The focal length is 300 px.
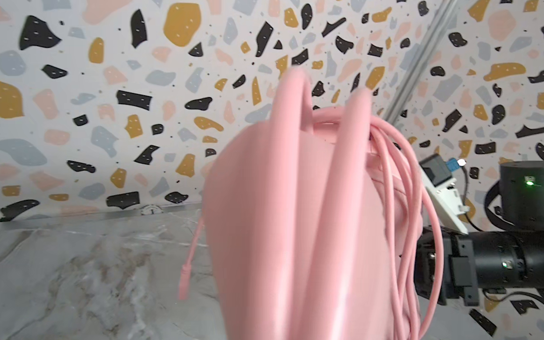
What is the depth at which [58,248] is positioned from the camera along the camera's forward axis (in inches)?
17.84

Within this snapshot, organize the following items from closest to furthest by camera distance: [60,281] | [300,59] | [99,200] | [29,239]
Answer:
[60,281] < [29,239] < [99,200] < [300,59]

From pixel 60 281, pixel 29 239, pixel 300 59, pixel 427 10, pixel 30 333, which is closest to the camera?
pixel 30 333

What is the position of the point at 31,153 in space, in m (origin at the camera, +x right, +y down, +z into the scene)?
(-0.353, -0.024, 0.440)

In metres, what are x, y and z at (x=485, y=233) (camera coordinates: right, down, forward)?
(0.242, 0.066, 0.335)

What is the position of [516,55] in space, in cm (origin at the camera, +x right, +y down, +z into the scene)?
(54.4, -23.9, 63.2)

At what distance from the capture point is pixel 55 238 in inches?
18.26

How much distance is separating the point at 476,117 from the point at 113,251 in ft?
2.66

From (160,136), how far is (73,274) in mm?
231

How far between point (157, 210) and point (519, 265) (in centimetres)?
56.5

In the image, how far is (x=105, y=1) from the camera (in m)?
0.38

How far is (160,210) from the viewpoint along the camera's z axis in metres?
0.60

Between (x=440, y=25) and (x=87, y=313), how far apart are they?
901 mm

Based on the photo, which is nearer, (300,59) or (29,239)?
(29,239)

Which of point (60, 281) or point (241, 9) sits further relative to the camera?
point (241, 9)

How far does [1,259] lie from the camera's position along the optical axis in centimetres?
41.3

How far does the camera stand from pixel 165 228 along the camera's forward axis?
0.55 metres

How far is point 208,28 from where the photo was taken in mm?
467

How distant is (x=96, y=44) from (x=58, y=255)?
28.9cm

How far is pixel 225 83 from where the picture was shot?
0.54 meters

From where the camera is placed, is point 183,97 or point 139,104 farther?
point 183,97

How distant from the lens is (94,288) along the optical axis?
0.43m

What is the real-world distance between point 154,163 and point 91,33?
233 millimetres
